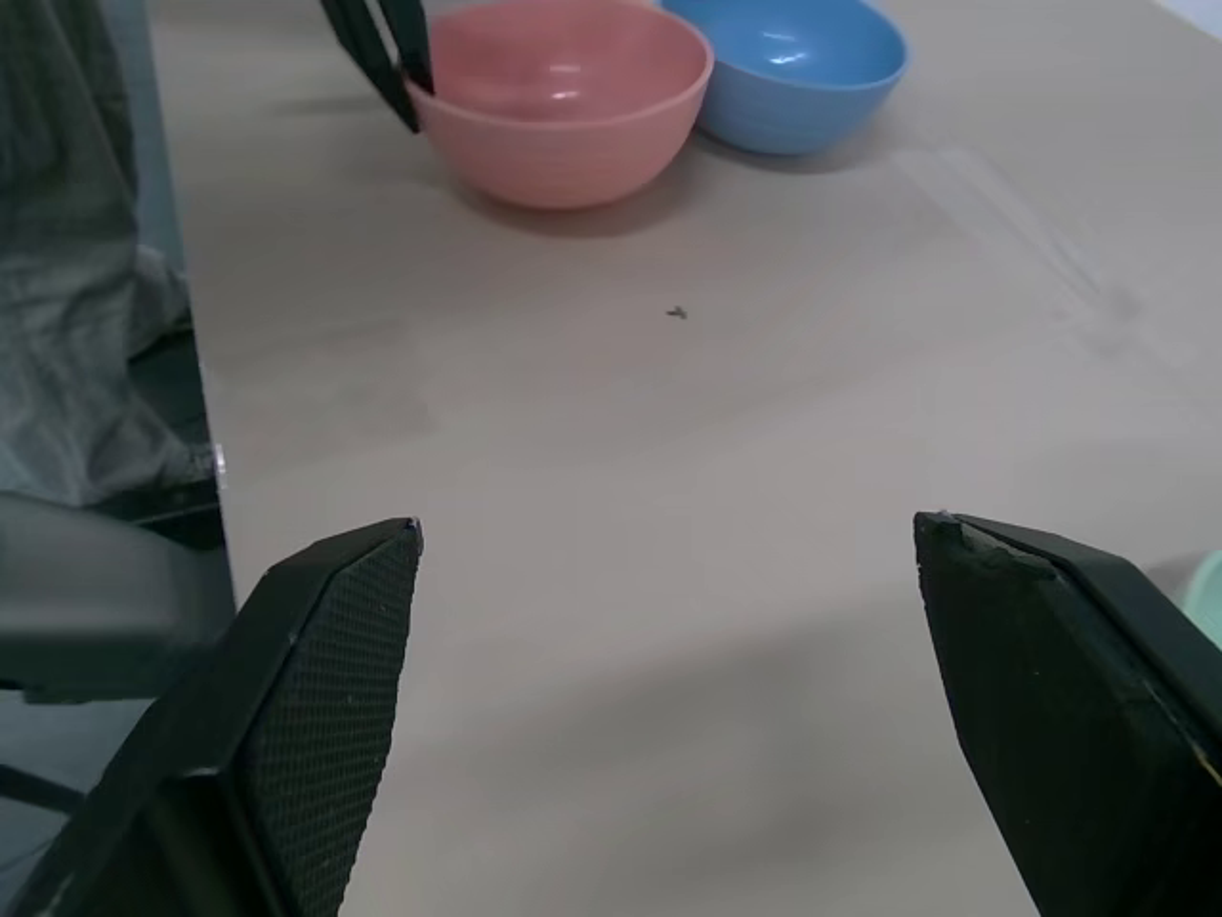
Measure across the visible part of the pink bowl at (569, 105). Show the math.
True span ≈ 11.9 cm
Endpoints: (413, 105), (701, 105)
Span in the image = 701 − 413 = 288 px
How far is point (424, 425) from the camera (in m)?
0.265
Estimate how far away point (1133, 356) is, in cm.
34.4
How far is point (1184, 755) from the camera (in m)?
0.056
